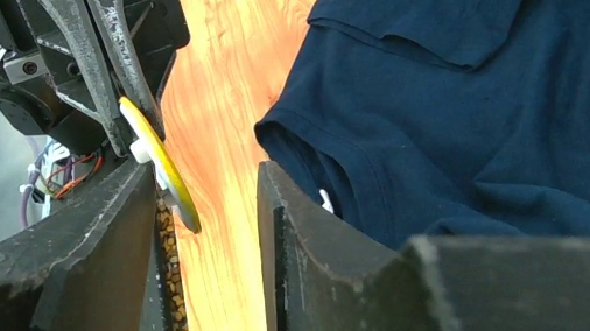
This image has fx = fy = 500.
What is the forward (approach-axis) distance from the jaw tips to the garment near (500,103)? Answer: 12.0 centimetres
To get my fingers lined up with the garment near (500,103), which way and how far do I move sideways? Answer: Right by 17.8 centimetres
